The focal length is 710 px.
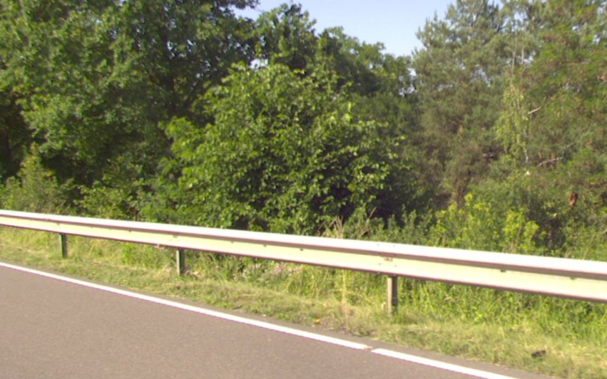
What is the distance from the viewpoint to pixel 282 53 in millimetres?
16382

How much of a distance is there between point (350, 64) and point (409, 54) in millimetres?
18965

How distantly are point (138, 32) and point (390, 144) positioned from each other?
300 inches

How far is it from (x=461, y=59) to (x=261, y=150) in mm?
19241

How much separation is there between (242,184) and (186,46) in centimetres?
566

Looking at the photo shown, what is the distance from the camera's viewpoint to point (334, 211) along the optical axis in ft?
42.8

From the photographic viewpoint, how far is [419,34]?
122 feet

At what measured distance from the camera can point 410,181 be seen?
13.7 m

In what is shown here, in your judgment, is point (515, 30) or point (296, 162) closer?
point (296, 162)

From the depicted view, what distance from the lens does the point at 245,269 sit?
12660mm

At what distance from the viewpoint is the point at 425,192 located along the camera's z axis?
14.6 metres

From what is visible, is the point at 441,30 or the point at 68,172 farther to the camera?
the point at 441,30

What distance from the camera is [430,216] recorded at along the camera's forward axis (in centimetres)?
1228

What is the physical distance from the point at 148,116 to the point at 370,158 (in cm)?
620

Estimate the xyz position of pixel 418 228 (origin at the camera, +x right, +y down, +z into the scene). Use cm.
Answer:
(224, 74, 1369)

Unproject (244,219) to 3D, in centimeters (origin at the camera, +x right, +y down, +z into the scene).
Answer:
(-110, 55, 1399)

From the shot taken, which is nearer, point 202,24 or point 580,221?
point 202,24

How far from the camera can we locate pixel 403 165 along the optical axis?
13.9 meters

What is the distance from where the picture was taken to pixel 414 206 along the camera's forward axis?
581 inches

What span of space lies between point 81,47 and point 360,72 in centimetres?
685

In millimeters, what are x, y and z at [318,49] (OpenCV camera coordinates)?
(381, -3245, 16957)

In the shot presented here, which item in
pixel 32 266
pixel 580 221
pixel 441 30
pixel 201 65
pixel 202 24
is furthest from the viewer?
pixel 441 30

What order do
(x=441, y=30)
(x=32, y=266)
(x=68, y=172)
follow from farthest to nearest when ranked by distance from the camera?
1. (x=441, y=30)
2. (x=68, y=172)
3. (x=32, y=266)
